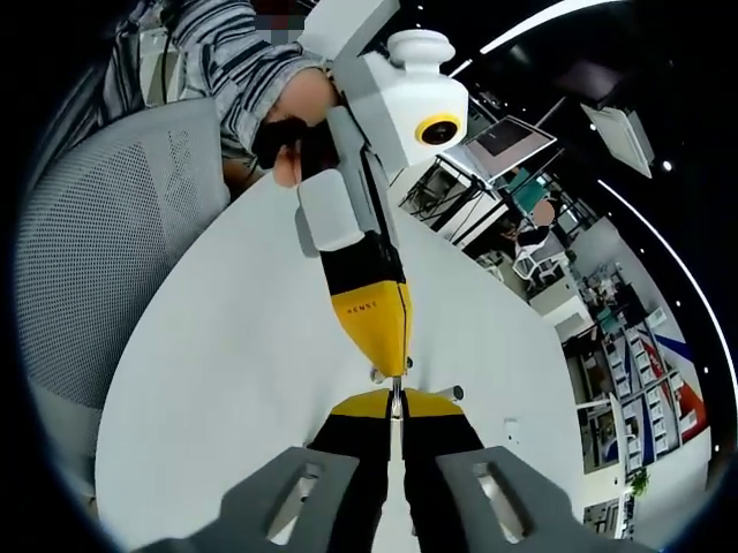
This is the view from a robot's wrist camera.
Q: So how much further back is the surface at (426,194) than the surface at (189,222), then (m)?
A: 2.462
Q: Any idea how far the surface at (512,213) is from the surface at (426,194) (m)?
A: 1.013
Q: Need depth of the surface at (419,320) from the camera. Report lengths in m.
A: 0.388
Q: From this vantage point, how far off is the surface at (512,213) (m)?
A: 2.241
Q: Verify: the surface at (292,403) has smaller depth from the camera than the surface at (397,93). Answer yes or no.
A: No.
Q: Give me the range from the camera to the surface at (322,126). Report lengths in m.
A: 0.104
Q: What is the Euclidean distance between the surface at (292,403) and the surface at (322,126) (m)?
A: 0.232
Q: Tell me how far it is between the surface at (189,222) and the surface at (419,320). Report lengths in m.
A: 0.365
